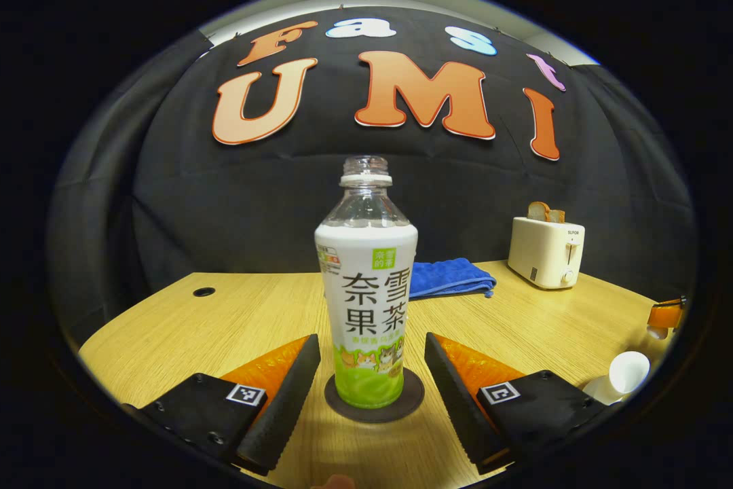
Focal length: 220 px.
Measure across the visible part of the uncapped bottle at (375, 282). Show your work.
Real span ≈ 5.3 cm
Edge pixels: (324, 282), (410, 282)
Span in the image = 410 - 324 = 86 px
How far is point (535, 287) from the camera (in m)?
0.416
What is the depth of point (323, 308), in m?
0.350
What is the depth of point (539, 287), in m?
0.412
